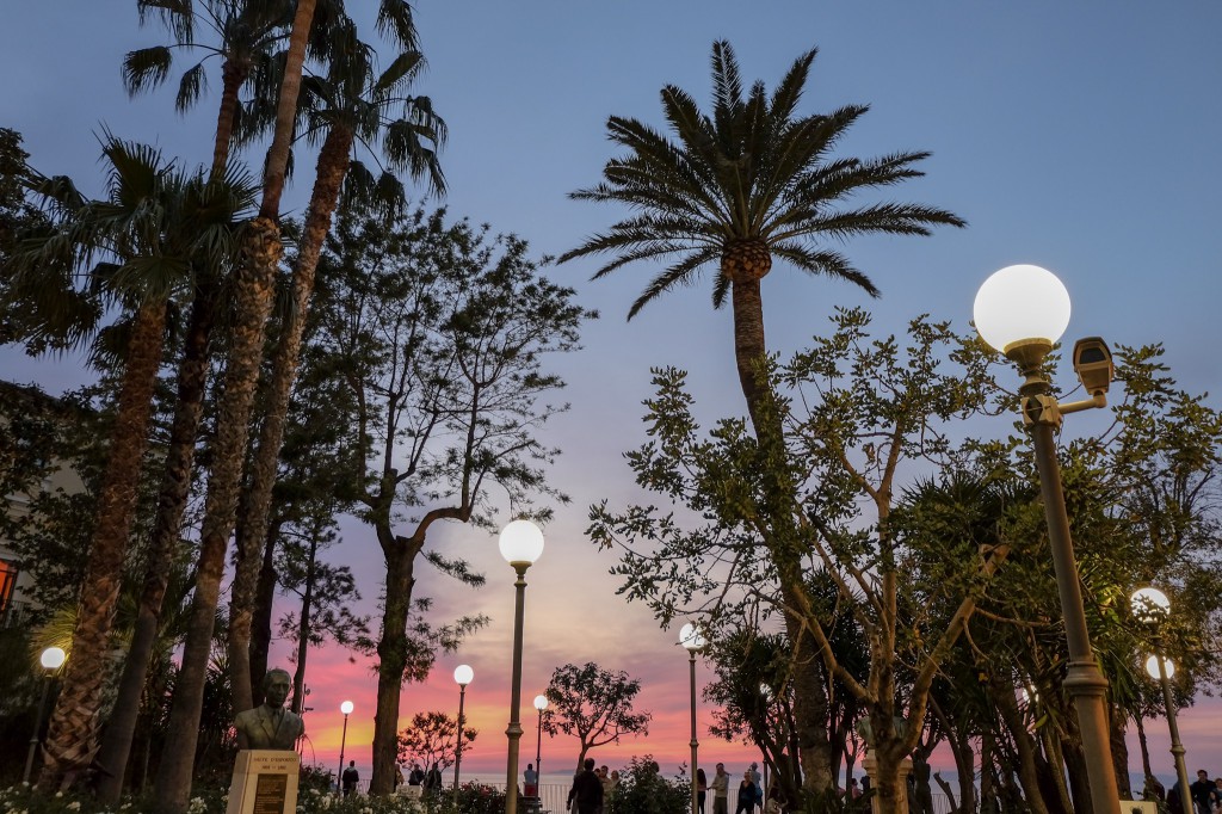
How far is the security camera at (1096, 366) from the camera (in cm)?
503.1
